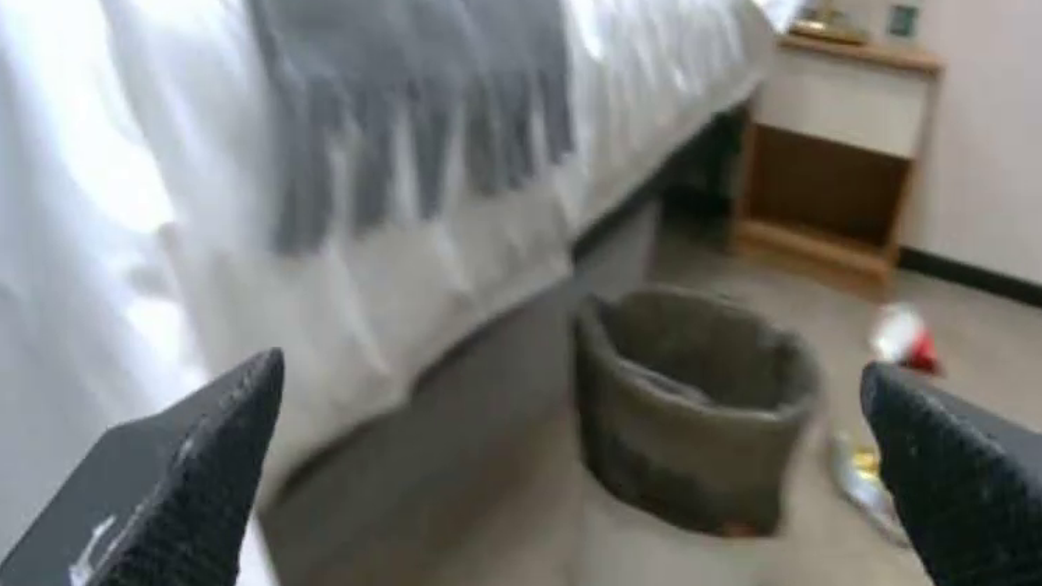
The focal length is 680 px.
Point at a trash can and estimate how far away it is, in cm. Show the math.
Pixel: (676, 544)
Edge pixels: (587, 479), (782, 479)
Span in the image = 782 - 587 = 195 px
Real span ~ 18.6 cm
Depth = focal length * real span / span in the image = 680 * 18.6 / 195 = 64.9 cm
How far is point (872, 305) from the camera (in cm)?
162.1
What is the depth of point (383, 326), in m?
0.573
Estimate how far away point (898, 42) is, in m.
1.642
